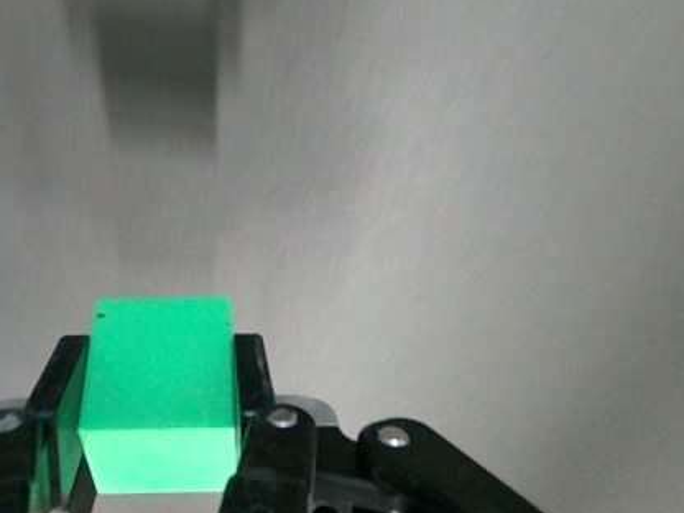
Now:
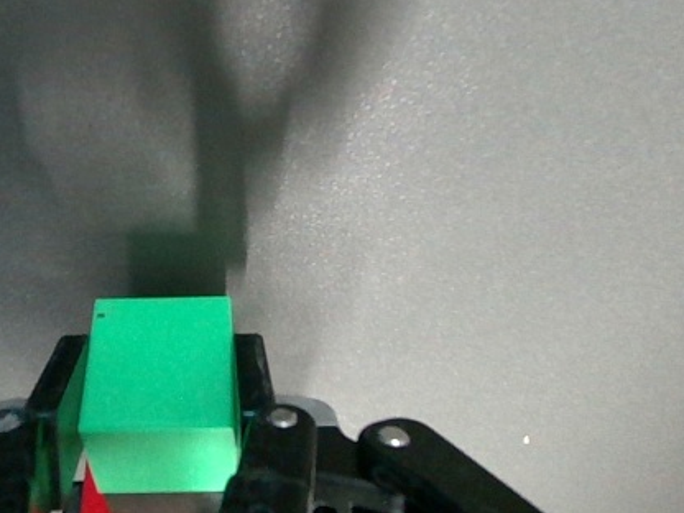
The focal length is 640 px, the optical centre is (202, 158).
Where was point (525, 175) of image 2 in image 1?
hidden
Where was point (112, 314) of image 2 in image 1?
moved
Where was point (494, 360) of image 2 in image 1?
hidden
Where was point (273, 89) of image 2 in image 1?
hidden
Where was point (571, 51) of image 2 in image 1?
hidden
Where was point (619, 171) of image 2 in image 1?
hidden
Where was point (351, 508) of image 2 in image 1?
on the gripper
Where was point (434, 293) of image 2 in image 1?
hidden
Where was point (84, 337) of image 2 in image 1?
on the gripper
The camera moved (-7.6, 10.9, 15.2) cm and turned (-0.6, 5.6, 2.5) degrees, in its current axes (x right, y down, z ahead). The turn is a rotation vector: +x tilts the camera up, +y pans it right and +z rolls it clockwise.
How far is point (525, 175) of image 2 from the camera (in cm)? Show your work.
In image 1: hidden, so can't triangulate
Depth by eye ≈ 14.5 cm
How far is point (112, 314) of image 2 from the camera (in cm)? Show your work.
In image 1: it moved, so can't triangulate
Depth by eye ≈ 15.5 cm
